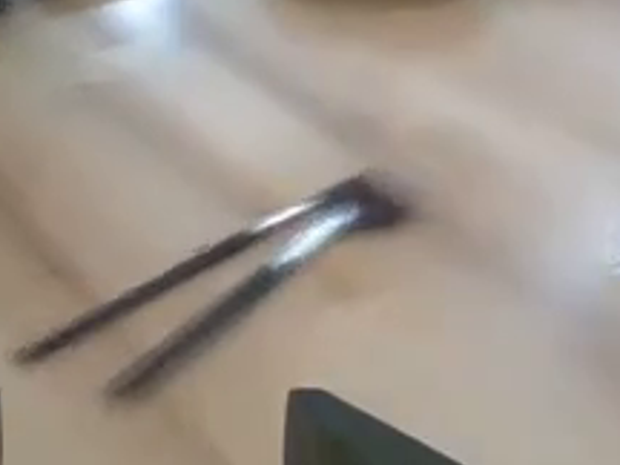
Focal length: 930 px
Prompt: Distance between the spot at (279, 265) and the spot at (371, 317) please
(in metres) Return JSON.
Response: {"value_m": 0.038}

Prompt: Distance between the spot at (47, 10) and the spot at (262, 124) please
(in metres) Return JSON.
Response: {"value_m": 0.182}

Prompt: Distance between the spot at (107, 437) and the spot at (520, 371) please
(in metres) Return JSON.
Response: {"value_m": 0.128}

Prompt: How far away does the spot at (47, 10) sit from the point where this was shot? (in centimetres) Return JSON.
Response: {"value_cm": 52.7}

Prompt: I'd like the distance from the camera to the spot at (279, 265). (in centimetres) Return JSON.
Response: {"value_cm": 34.2}

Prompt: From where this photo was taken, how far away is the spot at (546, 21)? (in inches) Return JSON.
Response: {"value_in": 20.1}

